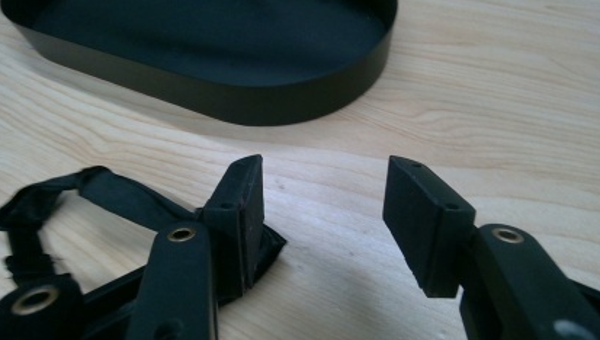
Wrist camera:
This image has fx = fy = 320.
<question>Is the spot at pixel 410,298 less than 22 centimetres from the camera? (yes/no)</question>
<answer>yes</answer>
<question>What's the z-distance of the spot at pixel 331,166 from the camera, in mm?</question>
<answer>163 millimetres</answer>
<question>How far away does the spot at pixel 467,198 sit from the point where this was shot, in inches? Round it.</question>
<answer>6 inches</answer>
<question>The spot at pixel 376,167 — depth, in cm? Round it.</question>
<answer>16 centimetres</answer>
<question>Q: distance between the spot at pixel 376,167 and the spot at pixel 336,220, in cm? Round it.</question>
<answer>4 centimetres</answer>
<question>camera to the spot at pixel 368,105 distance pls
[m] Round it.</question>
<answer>0.18 metres</answer>
